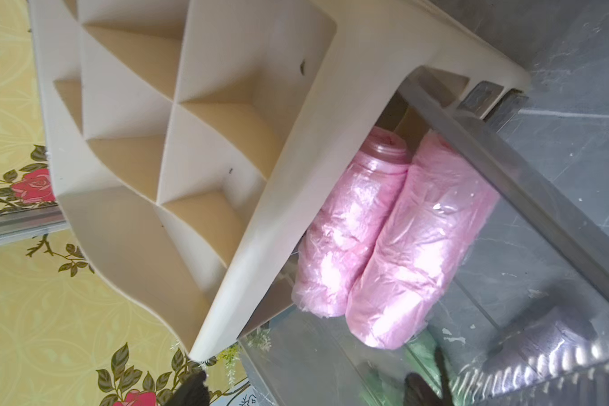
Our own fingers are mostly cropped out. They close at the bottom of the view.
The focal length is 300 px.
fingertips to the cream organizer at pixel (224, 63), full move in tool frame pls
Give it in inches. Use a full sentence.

To land the fingertips on the cream organizer, translate the gripper 1.1 in left, 3.4 in up and 2.4 in forward.

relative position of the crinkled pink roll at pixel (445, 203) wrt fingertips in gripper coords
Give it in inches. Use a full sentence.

My fingers reach the crinkled pink roll at pixel (445, 203) once I move 2.3 in right, 1.5 in up and 2.0 in forward.

